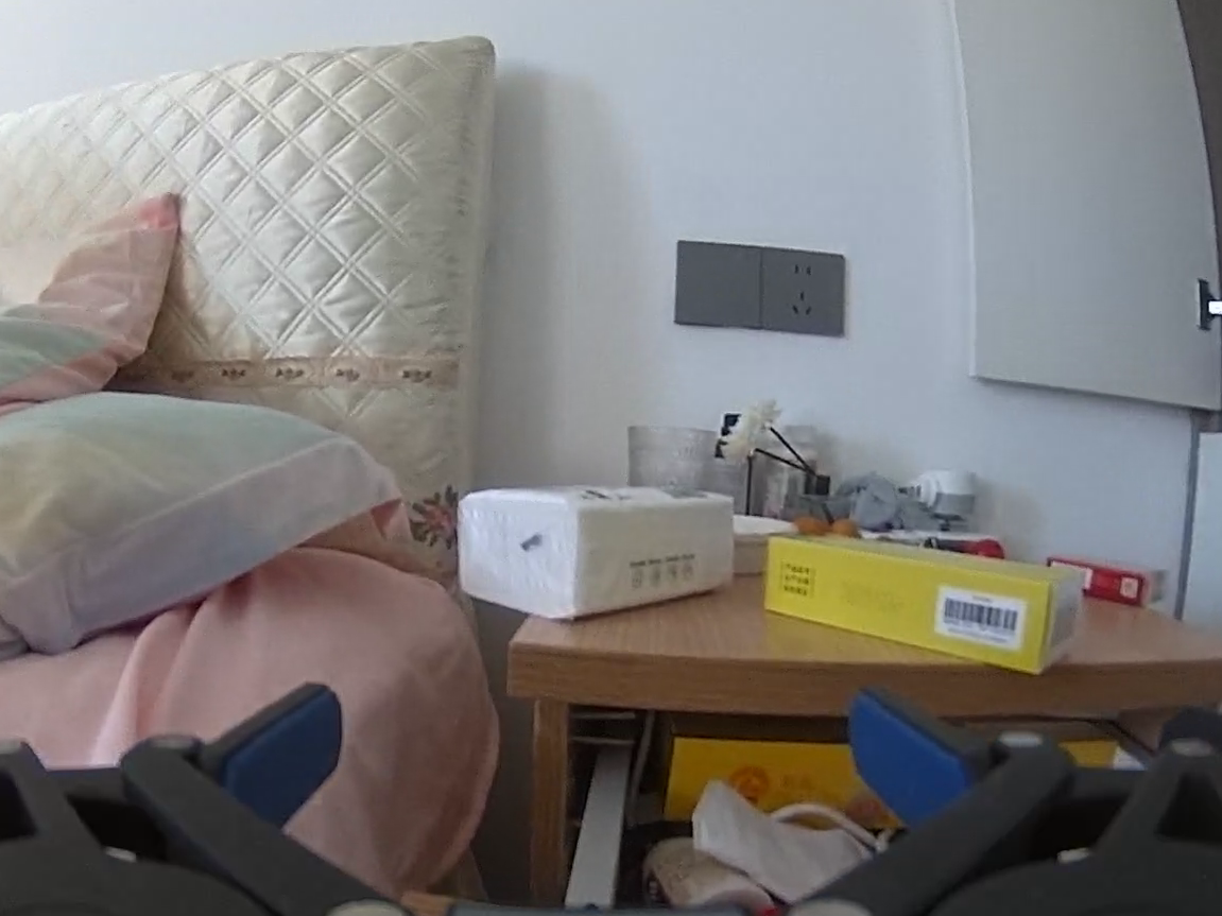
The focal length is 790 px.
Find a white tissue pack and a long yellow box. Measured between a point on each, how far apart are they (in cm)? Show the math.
White tissue pack: pixel (595, 545), depth ≈ 36.7 cm
Long yellow box: pixel (926, 598), depth ≈ 33.8 cm
Gap in the image plane ≈ 15.4 cm
Depth gap = 36.7 - 33.8 = 2.9 cm
Distance = √(gap in the image plane² + depth gap²) = √(15.4² + 2.9²) = 15.7 cm
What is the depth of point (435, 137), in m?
0.634
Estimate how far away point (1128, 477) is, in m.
0.745
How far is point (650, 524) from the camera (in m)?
0.397
